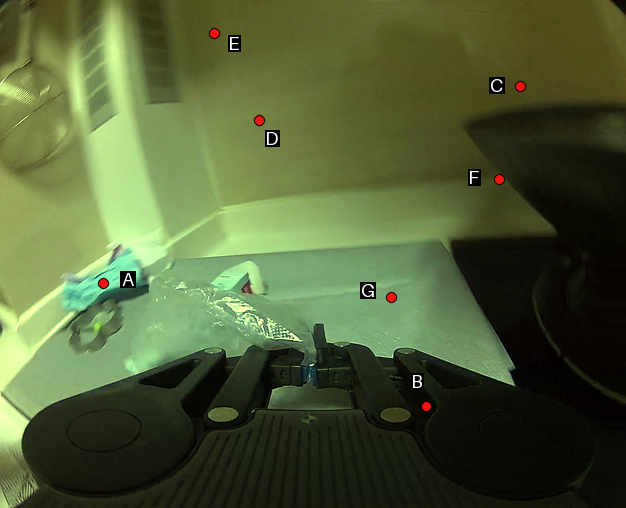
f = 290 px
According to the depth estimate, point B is 6.4 cm from the camera.
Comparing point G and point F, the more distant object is point F.
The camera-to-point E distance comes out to 36.2 cm.
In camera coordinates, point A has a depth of 31.0 cm.
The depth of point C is 29.4 cm.
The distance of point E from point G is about 49.7 cm.
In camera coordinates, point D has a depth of 42.3 cm.
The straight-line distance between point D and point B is 46.1 cm.
